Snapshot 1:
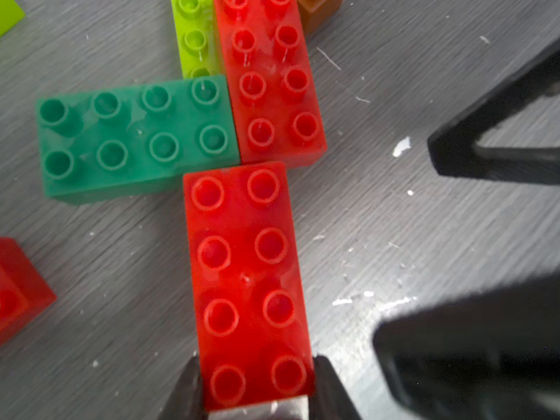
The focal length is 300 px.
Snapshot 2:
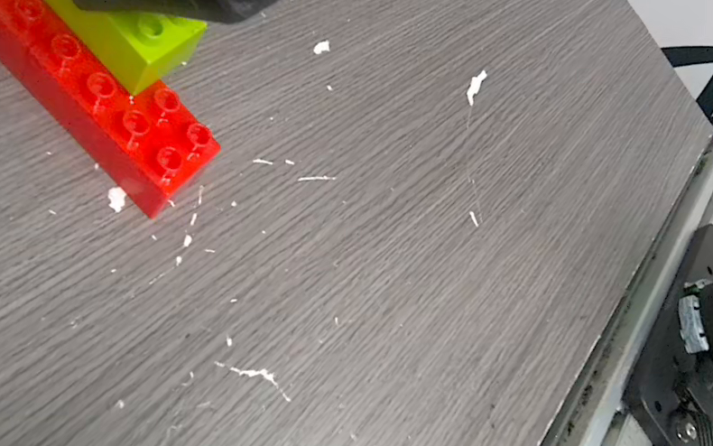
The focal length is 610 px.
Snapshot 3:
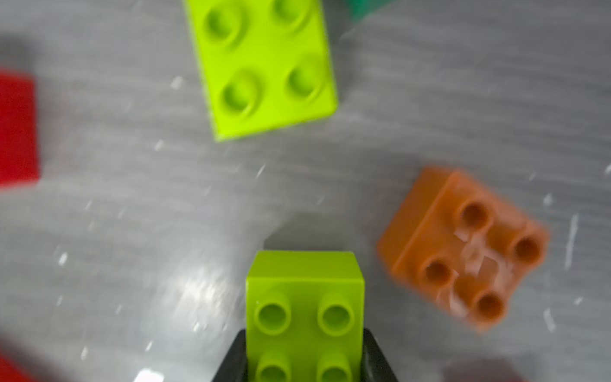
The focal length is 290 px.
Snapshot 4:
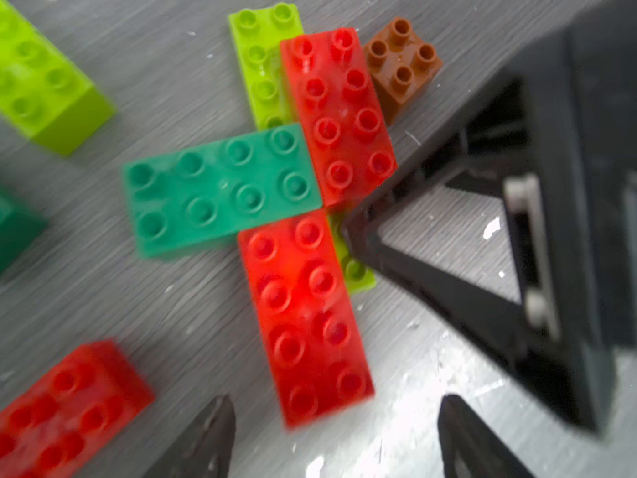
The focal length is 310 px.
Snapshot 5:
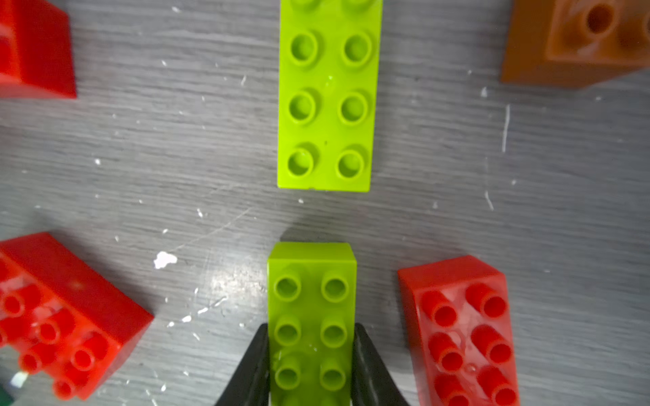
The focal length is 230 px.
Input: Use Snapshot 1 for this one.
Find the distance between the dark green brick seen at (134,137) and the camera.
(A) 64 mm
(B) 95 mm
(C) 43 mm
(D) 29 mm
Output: (B) 95 mm
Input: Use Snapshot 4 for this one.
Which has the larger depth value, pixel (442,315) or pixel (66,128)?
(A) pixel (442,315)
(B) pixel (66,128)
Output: (B) pixel (66,128)
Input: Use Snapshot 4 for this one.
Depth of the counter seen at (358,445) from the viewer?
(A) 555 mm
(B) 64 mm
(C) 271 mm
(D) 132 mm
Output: (D) 132 mm
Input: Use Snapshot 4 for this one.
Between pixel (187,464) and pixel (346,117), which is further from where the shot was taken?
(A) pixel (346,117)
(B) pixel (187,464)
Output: (A) pixel (346,117)
